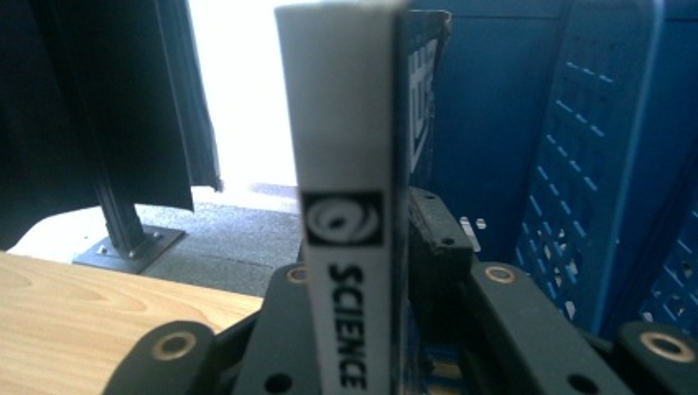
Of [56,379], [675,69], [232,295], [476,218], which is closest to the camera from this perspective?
[675,69]

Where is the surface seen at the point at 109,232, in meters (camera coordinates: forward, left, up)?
(1.412, 0.948, -0.143)

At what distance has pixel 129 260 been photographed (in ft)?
4.576

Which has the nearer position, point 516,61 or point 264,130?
point 516,61

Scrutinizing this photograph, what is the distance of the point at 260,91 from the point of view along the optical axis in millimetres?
1665

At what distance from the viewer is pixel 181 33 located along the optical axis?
5.062 ft

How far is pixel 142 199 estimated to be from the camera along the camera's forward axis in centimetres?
141.6

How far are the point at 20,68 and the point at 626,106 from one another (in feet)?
4.989

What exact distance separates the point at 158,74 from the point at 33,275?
38.26 inches

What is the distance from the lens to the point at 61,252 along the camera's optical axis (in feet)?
4.829

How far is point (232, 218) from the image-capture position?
1693 mm

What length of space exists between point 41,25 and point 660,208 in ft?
5.039

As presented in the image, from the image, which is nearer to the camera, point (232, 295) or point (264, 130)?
point (232, 295)

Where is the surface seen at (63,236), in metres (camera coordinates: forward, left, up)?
(1.573, 1.262, -0.174)

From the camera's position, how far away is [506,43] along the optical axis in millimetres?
188

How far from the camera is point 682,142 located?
19.2cm

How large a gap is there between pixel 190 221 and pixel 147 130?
0.518 metres

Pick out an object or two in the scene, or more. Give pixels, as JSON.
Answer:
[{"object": "thin book", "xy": [351, 188]}]
